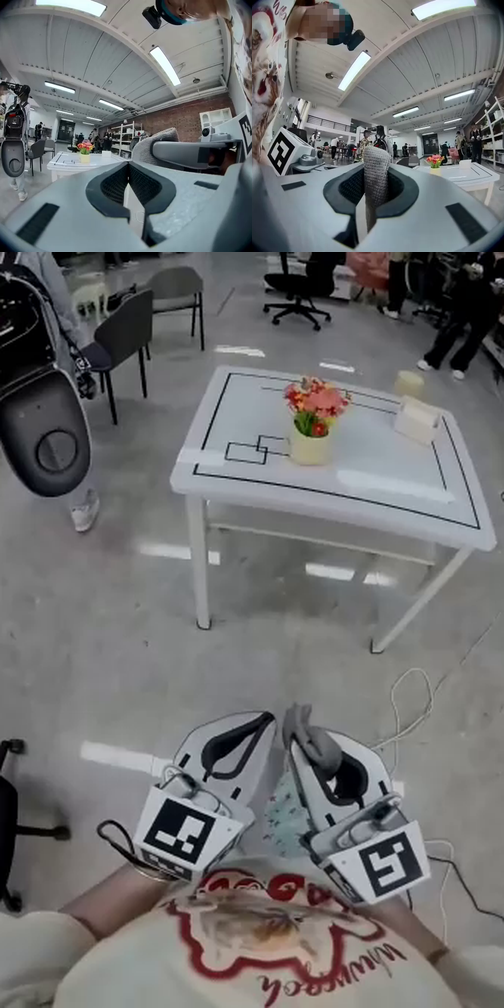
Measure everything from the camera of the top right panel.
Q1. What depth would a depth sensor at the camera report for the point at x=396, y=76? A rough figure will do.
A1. 1.9 meters

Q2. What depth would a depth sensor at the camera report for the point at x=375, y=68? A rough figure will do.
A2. 1.7 meters

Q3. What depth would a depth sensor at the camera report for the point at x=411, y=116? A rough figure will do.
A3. 4.5 meters

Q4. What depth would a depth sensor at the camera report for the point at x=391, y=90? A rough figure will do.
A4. 2.4 meters

